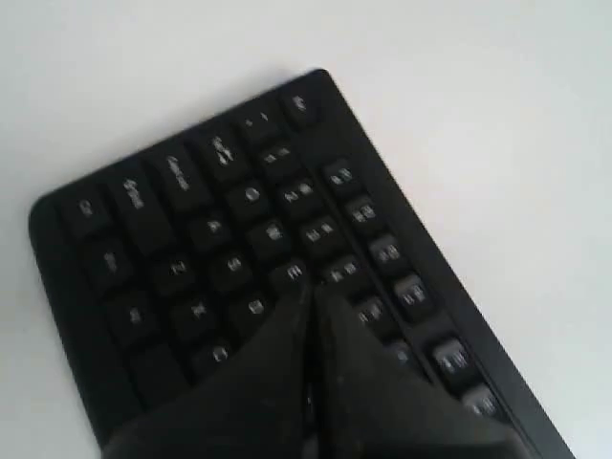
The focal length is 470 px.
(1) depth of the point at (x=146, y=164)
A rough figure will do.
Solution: Roughly 192 mm.
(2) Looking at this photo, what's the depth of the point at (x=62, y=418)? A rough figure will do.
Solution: Roughly 182 mm.
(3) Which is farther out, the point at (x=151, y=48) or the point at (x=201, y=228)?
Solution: The point at (x=151, y=48).
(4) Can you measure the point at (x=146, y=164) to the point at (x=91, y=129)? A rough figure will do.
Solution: Roughly 45 mm.
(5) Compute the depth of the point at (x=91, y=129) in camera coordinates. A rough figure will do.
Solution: Roughly 216 mm.
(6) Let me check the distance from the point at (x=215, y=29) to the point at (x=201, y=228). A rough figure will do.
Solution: Roughly 107 mm.
